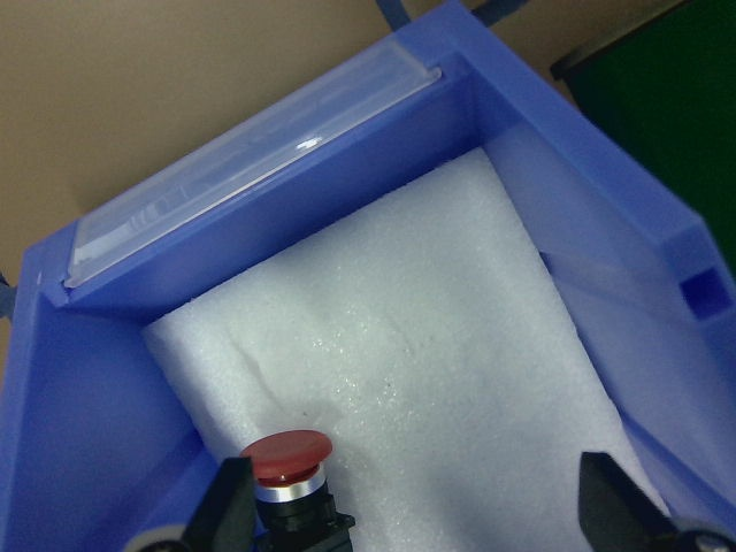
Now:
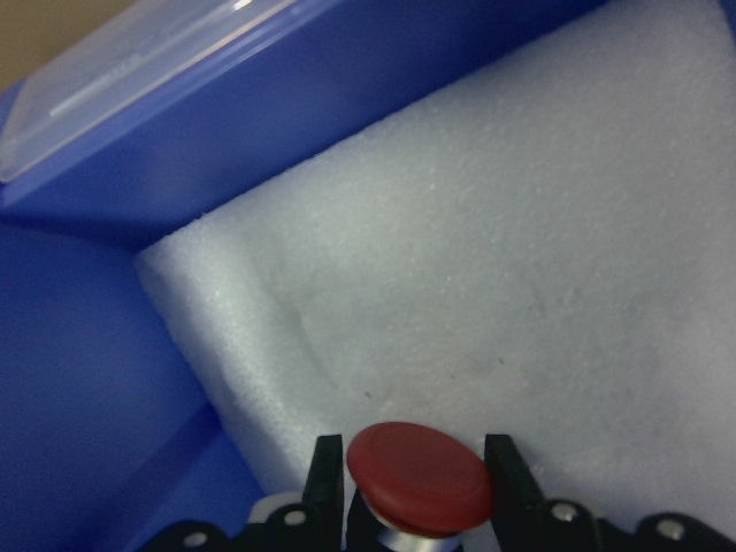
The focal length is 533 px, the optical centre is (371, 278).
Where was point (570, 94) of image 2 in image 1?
[417, 221]
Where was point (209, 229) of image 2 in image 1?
[196, 308]
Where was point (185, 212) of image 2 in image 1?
[180, 298]
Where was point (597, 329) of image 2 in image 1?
[446, 362]
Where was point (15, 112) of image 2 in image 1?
[76, 243]
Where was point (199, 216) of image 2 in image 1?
[189, 300]
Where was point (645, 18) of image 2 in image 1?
[456, 178]
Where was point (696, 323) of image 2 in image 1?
[504, 355]
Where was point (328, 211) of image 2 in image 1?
[274, 294]
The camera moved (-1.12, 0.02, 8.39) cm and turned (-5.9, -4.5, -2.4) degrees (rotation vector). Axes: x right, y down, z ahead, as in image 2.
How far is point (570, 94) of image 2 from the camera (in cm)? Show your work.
Same point in image 1: (417, 221)
Lens distortion: small
Without the rotation = (417, 221) rotated by (5.9, 4.5, 2.4) degrees = (464, 167)
Shift in x = 464 − 570 = -106 px
Pixels from centre = 464 − 371 = 93 px
Depth = (focal length × move right − pixels from centre × move ahead) / shift = (533 × (-1.12) − 93 × 8.39) / (-106) = (-596.96 − 780.27) / (-106) = -1377.23 / (-106) = 13.0 cm
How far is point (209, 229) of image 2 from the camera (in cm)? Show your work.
Same point in image 1: (196, 308)
Lens distortion: small
Without the rotation = (196, 308) rotated by (5.9, 4.5, 2.4) degrees = (241, 247)
Shift in x = 241 − 209 = 32 px
Pixels from centre = 241 − 371 = -130 px
Depth = (focal length × move right − pixels from centre × move ahead) / shift = (533 × (-1.12) − (-130) × 8.39) / 32 = (-596.96 − (-1090.7)) / 32 = 493.74 / 32 = 15.4 cm
